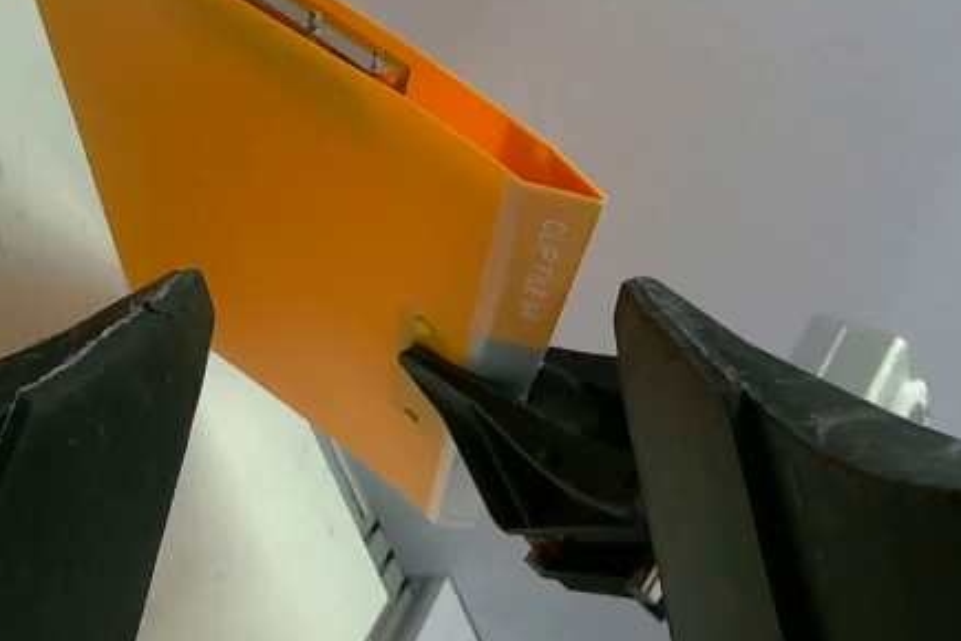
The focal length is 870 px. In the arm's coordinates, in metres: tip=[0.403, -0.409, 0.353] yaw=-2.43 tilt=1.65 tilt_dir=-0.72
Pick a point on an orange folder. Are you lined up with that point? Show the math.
Orange folder: at (283, 213)
Going straight down, the gripper lands: left of the picture
Gap right in the picture ≈ 0.070 m
Gap up in the picture ≈ 0.141 m
Picture right, in the arm's axes = (cos(yaw), sin(yaw)) = (cos(-2.43), sin(-2.43)) = (-0.757, -0.653)
Picture up, in the arm's axes = (-sin(yaw), cos(yaw)) = (0.653, -0.757)
Move = gap right · picture right + gap up · picture up = 0.070 · (-0.757, -0.653) + 0.141 · (0.653, -0.757) = (0.039, -0.152) m
New position = tip + move = (0.403, -0.409) + (0.039, -0.152) = (0.442, -0.561) m
Length of the move = √(0.039² + (-0.152)²) = 0.157 m
Lined up (within 0.02 m)? 0.157 ≥ 0.02, so no
